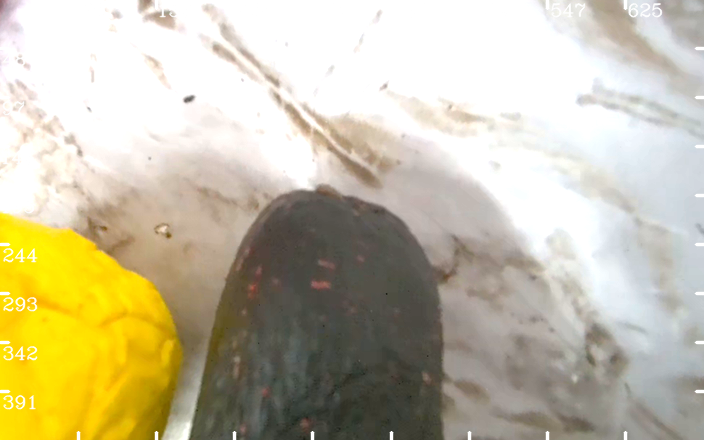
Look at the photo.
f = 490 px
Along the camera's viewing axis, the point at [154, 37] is 0.12 m out.
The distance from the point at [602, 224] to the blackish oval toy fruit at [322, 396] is 0.07 m.
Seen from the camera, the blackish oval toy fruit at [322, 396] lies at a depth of 0.07 m.
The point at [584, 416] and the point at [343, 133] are 0.08 m apart.
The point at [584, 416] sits 0.11 m from the camera.
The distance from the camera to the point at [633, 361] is 0.11 m.
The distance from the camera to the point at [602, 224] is 0.11 m.
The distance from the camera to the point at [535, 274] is 0.11 m.
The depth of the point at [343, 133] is 0.12 m.
